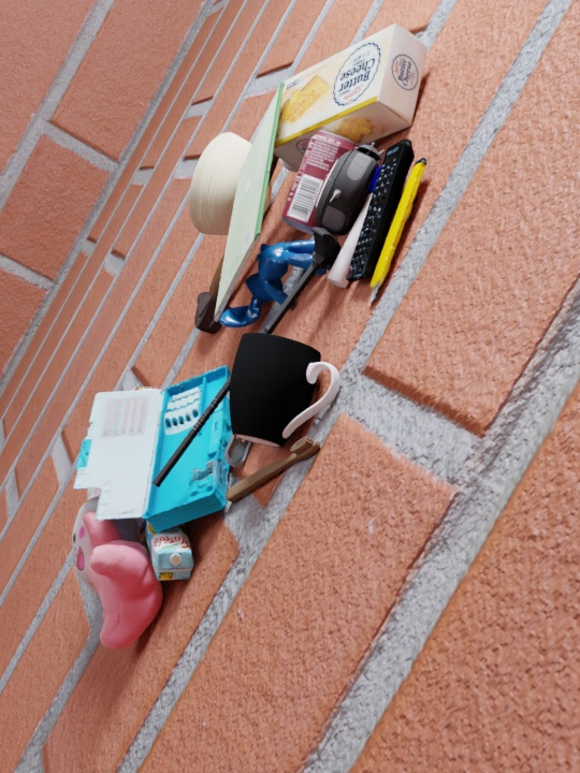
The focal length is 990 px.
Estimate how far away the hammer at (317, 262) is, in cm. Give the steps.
Edges: (324, 229), (159, 485)
Real size parallel to the image plane ≈ 32.4 cm
Size in the image = sqrt((324 - 159)^2 + (485 - 229)^2) = 305 px
Distance = focal length * real size / size in the image = 990 * 32.4 / 305 = 105.2 cm
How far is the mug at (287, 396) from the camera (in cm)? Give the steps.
Edges: (279, 335), (279, 446)
Real size parallel to the image plane ≈ 10.9 cm
Size in the image = 446 - 335 = 111 px
Distance = focal length * real size / size in the image = 990 * 10.9 / 111 = 97.2 cm
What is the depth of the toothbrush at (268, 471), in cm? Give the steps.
Edges: (226, 496), (318, 441)
Real size parallel to the image plane ≈ 10.7 cm
Size in the image = sqrt((318 - 226)^2 + (496 - 441)^2) = 107 px
Distance = focal length * real size / size in the image = 990 * 10.7 / 107 = 99.0 cm
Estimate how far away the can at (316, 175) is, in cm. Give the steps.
Edges: (336, 134), (291, 227)
Real size parallel to the image plane ≈ 12.0 cm
Size in the image = sqrt((336 - 291)^2 + (227 - 134)^2) = 103 px
Distance = focal length * real size / size in the image = 990 * 12.0 / 103 = 115.3 cm
